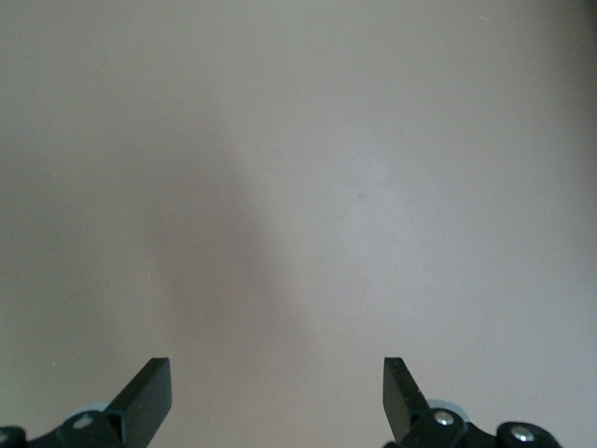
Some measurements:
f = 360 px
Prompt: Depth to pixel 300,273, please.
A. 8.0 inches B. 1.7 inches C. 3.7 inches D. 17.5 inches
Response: D. 17.5 inches

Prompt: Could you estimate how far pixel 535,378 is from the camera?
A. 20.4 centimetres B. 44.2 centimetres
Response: B. 44.2 centimetres

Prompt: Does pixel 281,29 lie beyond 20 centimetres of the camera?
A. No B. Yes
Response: B. Yes

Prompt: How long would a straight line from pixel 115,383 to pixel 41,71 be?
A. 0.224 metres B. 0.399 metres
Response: B. 0.399 metres

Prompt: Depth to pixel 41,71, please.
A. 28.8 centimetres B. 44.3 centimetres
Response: B. 44.3 centimetres

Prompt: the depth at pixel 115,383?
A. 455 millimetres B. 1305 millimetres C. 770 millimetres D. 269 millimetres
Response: A. 455 millimetres

